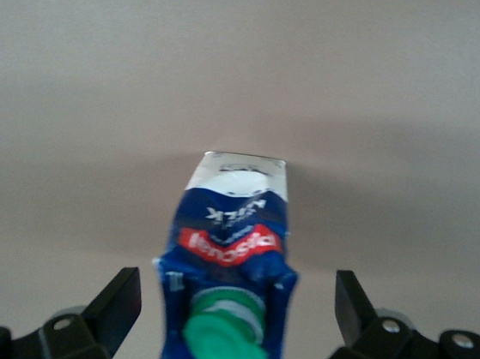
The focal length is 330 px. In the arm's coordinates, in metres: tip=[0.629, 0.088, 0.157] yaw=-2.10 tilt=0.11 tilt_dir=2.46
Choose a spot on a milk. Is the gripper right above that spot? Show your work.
Milk: pixel (231, 246)
Where the gripper would land: (241, 277)
Gap right in the picture ≈ -0.004 m
Gap up in the picture ≈ 0.019 m
Picture right, in the arm's axes = (cos(yaw), sin(yaw)) = (cos(-2.10), sin(-2.10)) = (-0.505, -0.863)
Picture up, in the arm's axes = (-sin(yaw), cos(yaw)) = (0.863, -0.505)
Move = gap right × picture right + gap up × picture up = -0.004 × (-0.505, -0.863) + 0.019 × (0.863, -0.505) = (0.018, -0.006) m
Goal = tip + move = (0.629, 0.088) + (0.018, -0.006) = (0.647, 0.082) m
Distance to move = √(0.018² + (-0.006)²) = 0.019 m
Lined up (within 0.02 m)? 0.019 < 0.02, so yes
